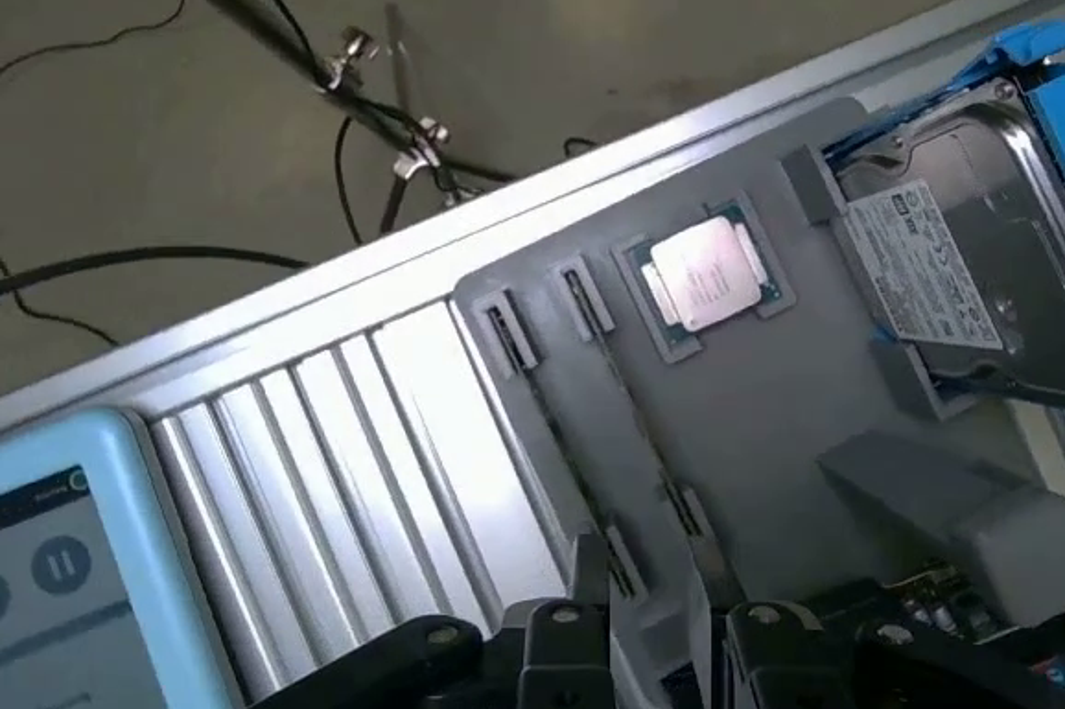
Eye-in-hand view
| gripper opening for the processor chip at <706, 271> | 5.0 cm. |
| distance from the Toshiba hard drive at <977, 266> to the processor chip at <706, 271> | 11.3 cm. |
